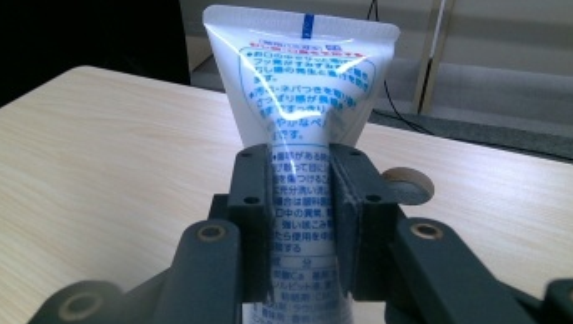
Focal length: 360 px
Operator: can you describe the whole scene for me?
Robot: a dark gripper is holding a white squeeze tube covered in blue japanese text, with its flat crimped end pointing up. behind it is a light wood-grain table with a round hole in it. there's a dark object at the upper left and some thin cables in the background.
Operator: distance from camera to pixel [161, 254], in millimeters? No need to be exact.
Robot: 298mm
Operator: Between pixel [25, 74] and pixel [406, 144], which is at greater depth?
Robot: pixel [25, 74]
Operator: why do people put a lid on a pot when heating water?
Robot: the lid traps heat and steam, so the water boils faster.
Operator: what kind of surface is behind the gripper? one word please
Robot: table
Operator: Which one's nearer, the tube at [301, 146] or pixel [406, 75]?
Robot: the tube at [301, 146]
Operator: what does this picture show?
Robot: a white tube with blue japanese writing held between the jaws of a dark gripper, over a light wooden table.
